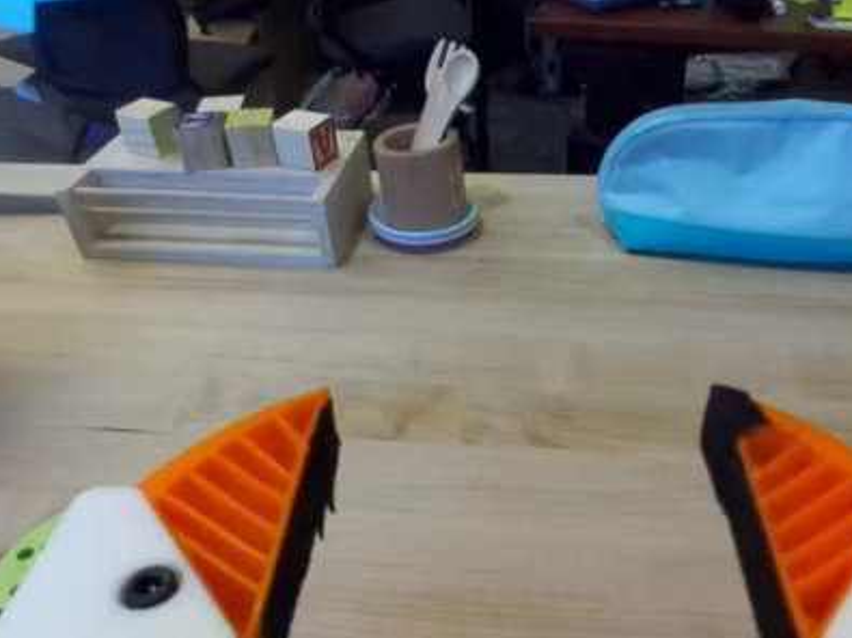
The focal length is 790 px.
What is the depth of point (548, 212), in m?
0.590
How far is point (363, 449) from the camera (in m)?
0.402
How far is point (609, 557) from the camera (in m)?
0.348
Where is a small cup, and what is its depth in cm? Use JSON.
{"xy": [421, 173], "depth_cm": 52.1}
